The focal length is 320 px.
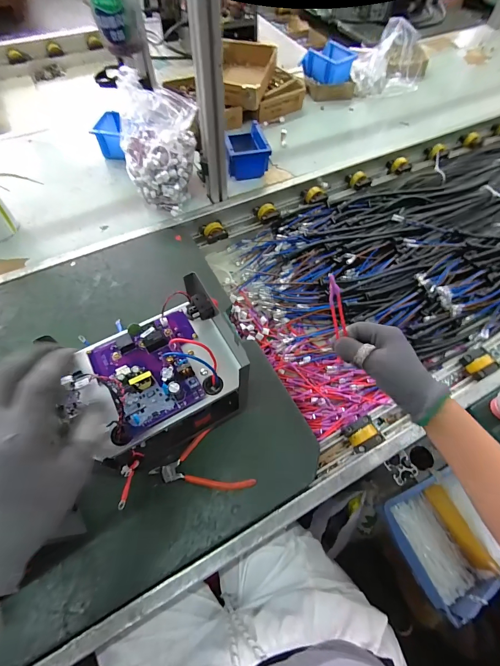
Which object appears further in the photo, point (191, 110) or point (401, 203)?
point (401, 203)

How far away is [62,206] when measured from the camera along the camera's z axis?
76.1cm

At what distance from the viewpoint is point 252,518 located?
1.474 feet

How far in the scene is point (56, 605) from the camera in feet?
1.310

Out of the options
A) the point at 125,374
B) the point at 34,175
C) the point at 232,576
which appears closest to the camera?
the point at 125,374

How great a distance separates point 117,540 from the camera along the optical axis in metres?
0.427

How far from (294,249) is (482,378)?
45.9 centimetres

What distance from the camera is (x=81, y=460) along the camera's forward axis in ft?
0.787

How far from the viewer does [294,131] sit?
2.993 feet

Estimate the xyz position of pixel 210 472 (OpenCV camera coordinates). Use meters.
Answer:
(-0.060, 0.210, 0.475)

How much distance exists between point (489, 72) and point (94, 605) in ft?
6.240

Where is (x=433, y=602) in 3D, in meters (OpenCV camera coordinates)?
(0.261, 0.385, 0.452)

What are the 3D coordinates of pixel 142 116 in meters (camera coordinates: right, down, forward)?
(-0.220, -0.444, 0.648)

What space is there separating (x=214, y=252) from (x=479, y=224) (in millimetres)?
695

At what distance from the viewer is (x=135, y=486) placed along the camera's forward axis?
45.0cm

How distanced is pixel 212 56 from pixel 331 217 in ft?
1.360

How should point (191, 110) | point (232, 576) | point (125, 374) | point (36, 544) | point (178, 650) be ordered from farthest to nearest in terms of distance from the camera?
point (191, 110)
point (232, 576)
point (178, 650)
point (125, 374)
point (36, 544)

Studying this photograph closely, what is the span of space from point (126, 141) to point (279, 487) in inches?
28.25

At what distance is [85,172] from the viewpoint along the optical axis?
808 millimetres

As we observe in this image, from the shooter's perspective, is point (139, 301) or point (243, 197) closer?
point (139, 301)

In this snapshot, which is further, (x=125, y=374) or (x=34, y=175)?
(x=34, y=175)

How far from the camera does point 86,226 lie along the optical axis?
2.336ft

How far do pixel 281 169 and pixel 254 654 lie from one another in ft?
3.024
